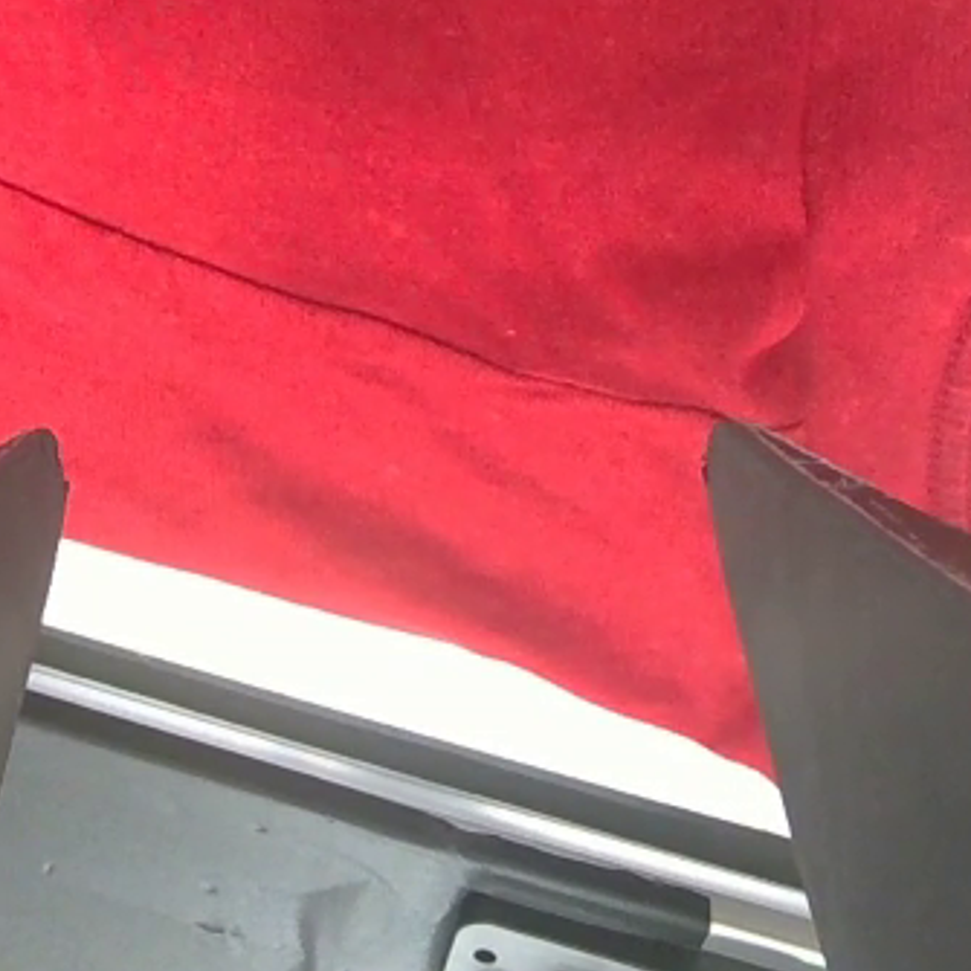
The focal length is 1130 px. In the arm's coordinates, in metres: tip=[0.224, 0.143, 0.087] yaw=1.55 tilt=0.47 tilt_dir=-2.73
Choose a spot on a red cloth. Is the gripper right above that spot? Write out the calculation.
Red cloth: pixel (360, 68)
Spot straight below the gripper: (465, 250)
Error right in the image ≈ -0.020 m
Error up in the image ≈ 0.034 m
Image right, in the arm's axes = (cos(yaw), sin(yaw)) = (cos(1.55), sin(1.55)) = (0.021, 1.000)
Image up, in the arm's axes = (-sin(yaw), cos(yaw)) = (-1.000, 0.021)
Move = error right × image right + error up × image up = -0.020 × (0.021, 1.000) + 0.034 × (-1.000, 0.021) = (-0.034, -0.019) m
Goal = tip + move = (0.224, 0.143) + (-0.034, -0.019) = (0.190, 0.124) m
Length of the move = √((-0.034)² + (-0.019)²) = 0.039 m
Lined up (within 0.02 m)? 0.039 ≥ 0.02, so no
